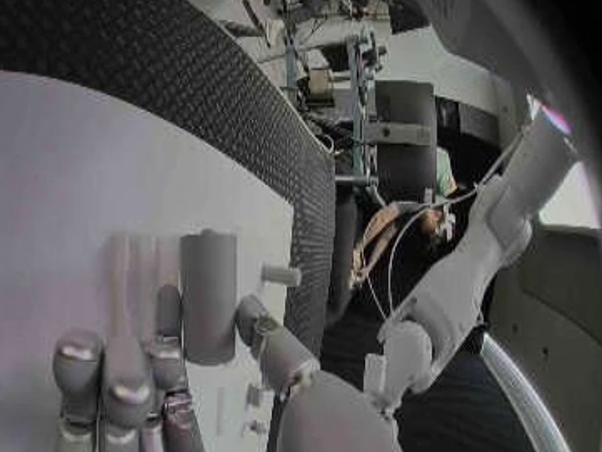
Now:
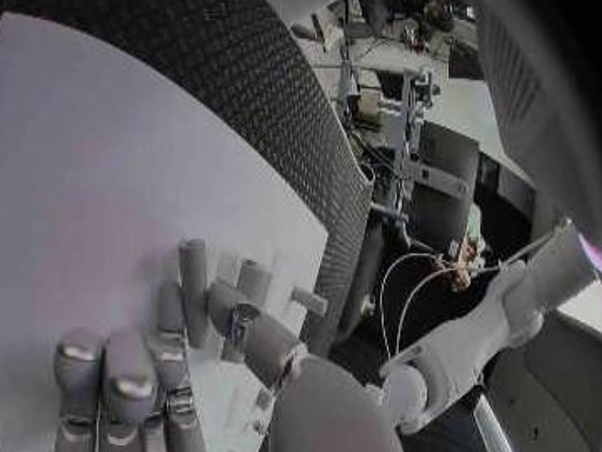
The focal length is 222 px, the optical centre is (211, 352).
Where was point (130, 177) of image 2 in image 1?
[56, 186]
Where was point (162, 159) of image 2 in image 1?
[87, 161]
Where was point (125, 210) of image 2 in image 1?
[56, 220]
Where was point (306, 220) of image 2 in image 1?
[266, 198]
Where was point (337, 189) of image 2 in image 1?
[297, 162]
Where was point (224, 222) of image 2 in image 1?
[169, 211]
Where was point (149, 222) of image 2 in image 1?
[83, 227]
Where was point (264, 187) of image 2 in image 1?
[210, 169]
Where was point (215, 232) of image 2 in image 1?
[161, 223]
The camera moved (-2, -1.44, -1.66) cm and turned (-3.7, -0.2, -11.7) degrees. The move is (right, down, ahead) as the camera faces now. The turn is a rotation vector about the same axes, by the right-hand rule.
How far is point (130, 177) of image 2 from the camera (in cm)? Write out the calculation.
Match in image 1: (56, 186)
Lens distortion: too large to triangulate
Depth by eye ≈ 9.3 cm
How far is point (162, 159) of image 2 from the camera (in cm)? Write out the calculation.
Match in image 1: (87, 161)
Lens distortion: too large to triangulate
Depth by eye ≈ 10.0 cm
